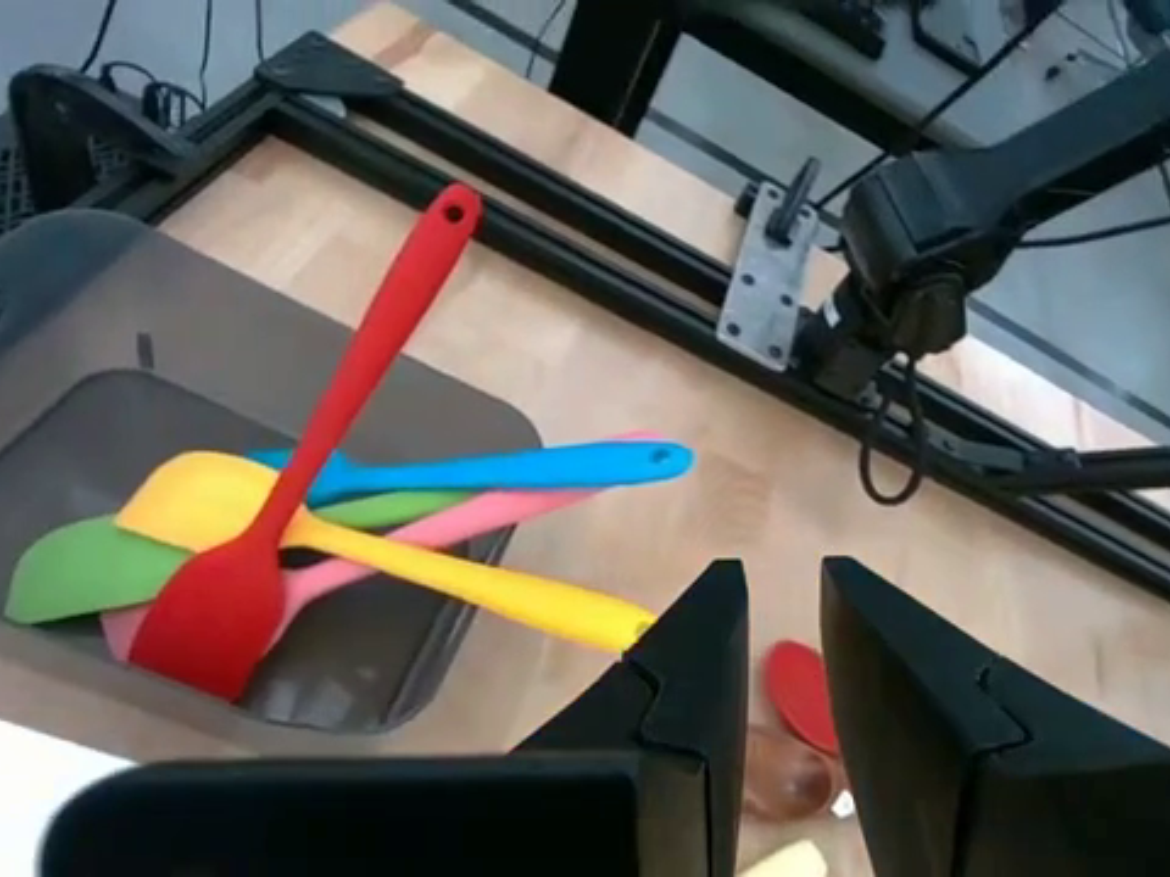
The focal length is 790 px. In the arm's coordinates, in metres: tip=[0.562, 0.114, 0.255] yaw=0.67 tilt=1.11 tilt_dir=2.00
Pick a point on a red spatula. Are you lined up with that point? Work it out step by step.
Red spatula: at (320, 451)
Going straight down, the gripper lands: below the picture
Offset right in the picture ≈ -0.080 m
Offset up in the picture ≈ 0.113 m
Picture right, in the arm's axes = (cos(yaw), sin(yaw)) = (cos(0.67), sin(0.67)) = (0.784, 0.621)
Picture up, in the arm's axes = (-sin(yaw), cos(yaw)) = (-0.621, 0.784)
Move = offset right × picture right + offset up × picture up = -0.080 × (0.784, 0.621) + 0.113 × (-0.621, 0.784) = (-0.133, 0.039) m
New position = tip + move = (0.562, 0.114) + (-0.133, 0.039) = (0.429, 0.153) m
Length of the move = √((-0.133)² + 0.039²) = 0.139 m
Lined up (within 0.02 m)? 0.139 ≥ 0.02, so no
